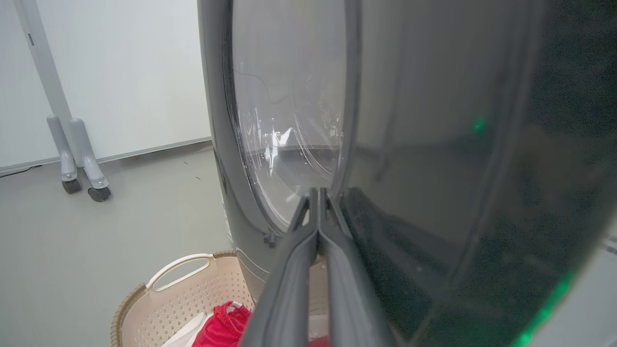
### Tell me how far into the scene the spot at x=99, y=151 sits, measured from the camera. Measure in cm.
Approximately 90.8 centimeters

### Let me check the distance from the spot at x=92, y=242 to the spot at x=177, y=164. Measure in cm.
Approximately 48.8 centimeters

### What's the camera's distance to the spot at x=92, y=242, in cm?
Approximately 63.9 centimeters

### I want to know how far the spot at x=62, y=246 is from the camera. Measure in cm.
Approximately 61.7 centimeters

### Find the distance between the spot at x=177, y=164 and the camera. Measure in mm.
Approximately 1070 millimeters

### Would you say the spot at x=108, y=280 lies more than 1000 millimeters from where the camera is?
Nope

